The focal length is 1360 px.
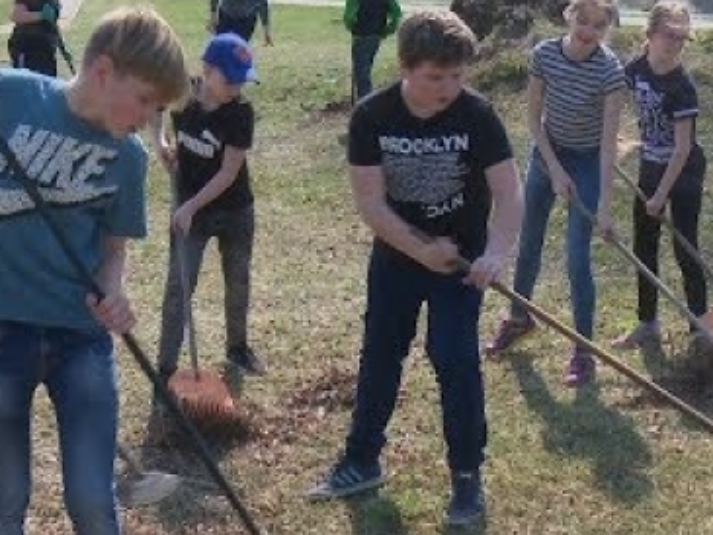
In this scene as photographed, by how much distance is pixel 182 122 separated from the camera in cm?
595

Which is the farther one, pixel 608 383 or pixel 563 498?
pixel 608 383

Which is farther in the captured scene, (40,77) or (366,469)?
(366,469)

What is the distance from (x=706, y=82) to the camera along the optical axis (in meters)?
12.7

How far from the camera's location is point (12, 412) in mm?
3561

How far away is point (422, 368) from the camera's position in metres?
6.65

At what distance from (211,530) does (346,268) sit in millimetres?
3981

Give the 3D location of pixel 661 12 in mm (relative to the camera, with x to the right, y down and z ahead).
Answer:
(1397, -1169, 6268)

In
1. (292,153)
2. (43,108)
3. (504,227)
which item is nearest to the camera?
(43,108)

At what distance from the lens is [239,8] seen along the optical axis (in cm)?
1472

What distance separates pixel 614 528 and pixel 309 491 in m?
1.13

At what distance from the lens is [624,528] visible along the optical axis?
4.82m

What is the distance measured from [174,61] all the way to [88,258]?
60 centimetres

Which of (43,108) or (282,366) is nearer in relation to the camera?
(43,108)

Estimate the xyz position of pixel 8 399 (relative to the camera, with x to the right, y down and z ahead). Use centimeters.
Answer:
(-91, 35, 355)

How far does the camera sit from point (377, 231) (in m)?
4.53

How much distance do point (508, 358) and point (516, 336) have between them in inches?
6.5

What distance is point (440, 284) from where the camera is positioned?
4.62 metres

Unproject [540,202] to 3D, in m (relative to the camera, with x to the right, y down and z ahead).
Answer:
(0.89, -0.32, 6.59)

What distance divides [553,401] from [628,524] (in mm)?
1307

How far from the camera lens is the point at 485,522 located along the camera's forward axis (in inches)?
192

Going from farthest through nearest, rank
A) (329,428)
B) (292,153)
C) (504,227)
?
(292,153), (329,428), (504,227)

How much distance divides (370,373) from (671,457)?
1.34 metres
